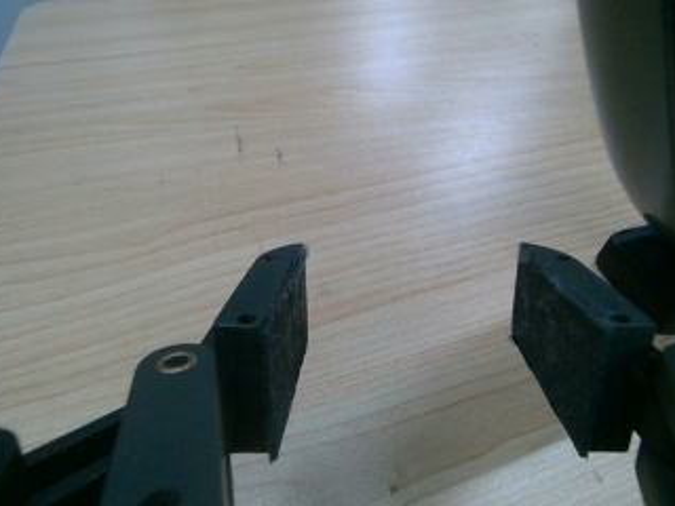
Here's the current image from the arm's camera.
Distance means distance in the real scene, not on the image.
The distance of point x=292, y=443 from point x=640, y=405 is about 0.11 metres.
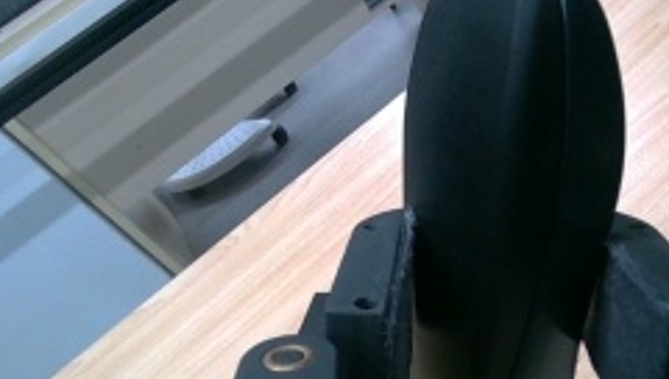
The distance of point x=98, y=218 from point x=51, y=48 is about 0.38 metres.
